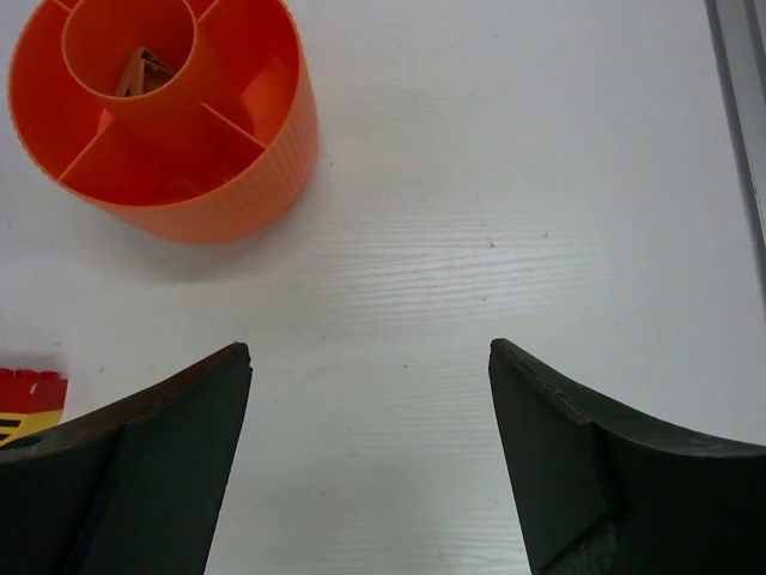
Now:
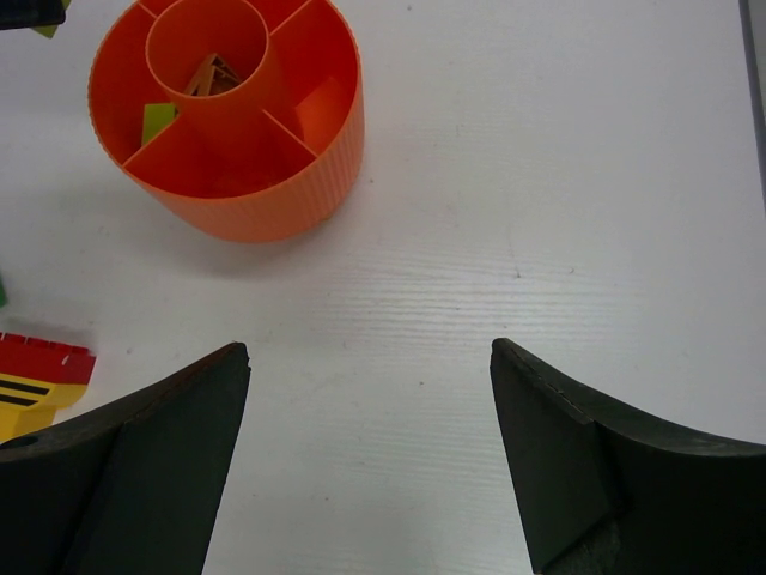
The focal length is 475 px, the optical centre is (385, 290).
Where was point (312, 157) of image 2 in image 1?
[261, 147]
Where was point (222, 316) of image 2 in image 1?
[193, 322]
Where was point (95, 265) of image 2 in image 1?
[52, 284]
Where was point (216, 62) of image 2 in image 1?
[144, 56]
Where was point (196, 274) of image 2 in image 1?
[161, 282]
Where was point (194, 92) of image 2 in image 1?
[126, 92]
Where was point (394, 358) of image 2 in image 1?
[375, 344]
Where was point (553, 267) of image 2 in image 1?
[526, 233]
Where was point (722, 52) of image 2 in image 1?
out of view
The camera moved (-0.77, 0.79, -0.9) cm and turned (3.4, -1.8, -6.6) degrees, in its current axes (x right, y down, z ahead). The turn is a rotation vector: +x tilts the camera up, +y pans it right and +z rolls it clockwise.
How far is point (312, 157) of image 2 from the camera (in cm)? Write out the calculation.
Match in image 1: (261, 147)
Lens distortion: small
Corrected for the turn = (261, 147) rotated by (-3.4, 1.8, 6.6) degrees = (294, 166)
Disparity in x = 294 - 312 = -18 px
Pixels from centre = 294 - 385 = -91 px
Depth = (focal length * move right - pixels from centre * move ahead) / disparity = (475 * (-0.77) - (-91) * (-0.9)) / (-18) = (-365.75 - 81.9) / (-18) = -447.65 / (-18) = 24.9 cm
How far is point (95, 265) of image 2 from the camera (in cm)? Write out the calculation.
Match in image 1: (52, 284)
Lens distortion: small
Corrected for the turn = (52, 284) rotated by (-3.4, 1.8, 6.6) degrees = (75, 275)
Disparity in x = 75 - 95 = -20 px
Pixels from centre = 75 - 385 = -310 px
Depth = (focal length * move right - pixels from centre * move ahead) / disparity = (475 * (-0.77) - (-310) * (-0.9)) / (-20) = (-365.75 - 279) / (-20) = -644.75 / (-20) = 32.2 cm
